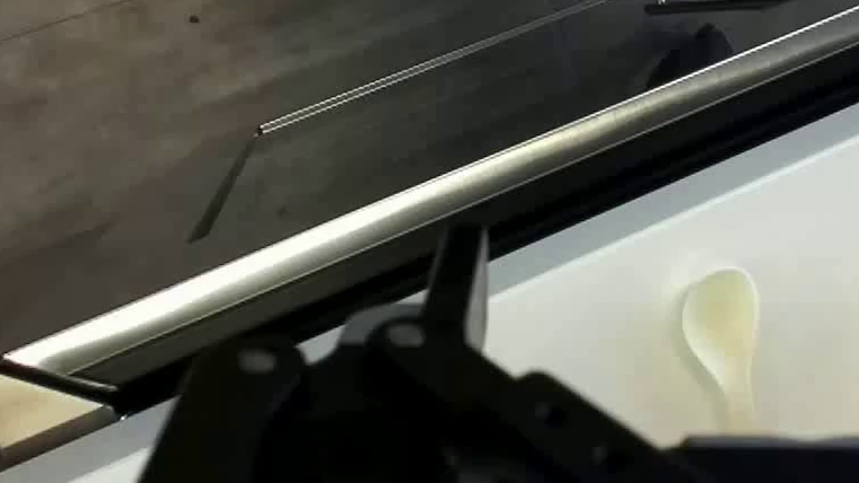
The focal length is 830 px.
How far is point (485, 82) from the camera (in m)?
1.126
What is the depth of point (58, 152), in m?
1.071
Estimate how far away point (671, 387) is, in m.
0.359
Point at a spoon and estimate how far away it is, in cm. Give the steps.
Location: (721, 300)
Opposite edges: (689, 348), (754, 350)
Apparent size = √((754 − 689)² + (350 − 348)²) = 65 px
Physical size ≈ 3.0 cm
Distance from the camera = focal length × physical size ÷ apparent size = 830 × 3.0 ÷ 65 = 38.3 cm
